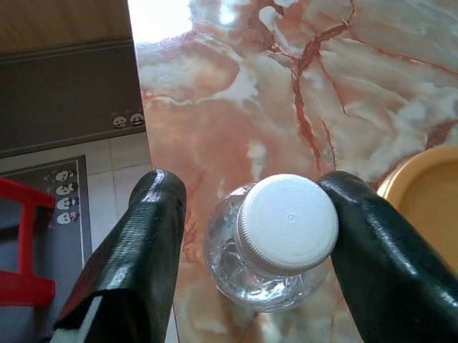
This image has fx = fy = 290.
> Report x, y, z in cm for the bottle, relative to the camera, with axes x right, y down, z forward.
1.0, 1.8, 7.7
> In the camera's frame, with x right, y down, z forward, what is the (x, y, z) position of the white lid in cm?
1.5, 1.7, 7.8
